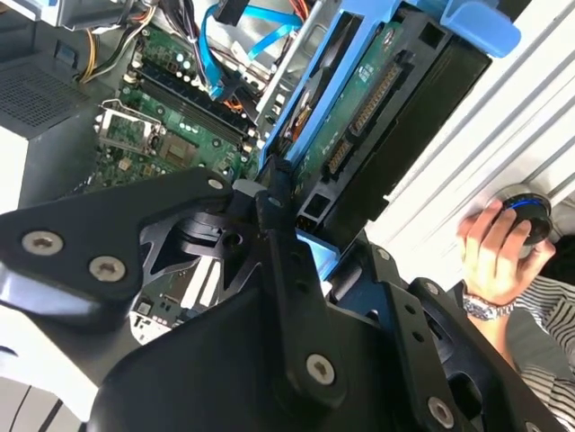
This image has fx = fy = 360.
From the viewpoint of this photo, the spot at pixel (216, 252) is 11.1 cm away.
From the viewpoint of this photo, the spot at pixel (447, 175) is 45.1 cm away.
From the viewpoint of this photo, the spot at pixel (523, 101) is 39.1 cm away.
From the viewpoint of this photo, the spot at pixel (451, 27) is 9.1 cm away.
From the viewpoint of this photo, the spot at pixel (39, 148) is 32.4 cm away.
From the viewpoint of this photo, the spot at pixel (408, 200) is 47.7 cm away.
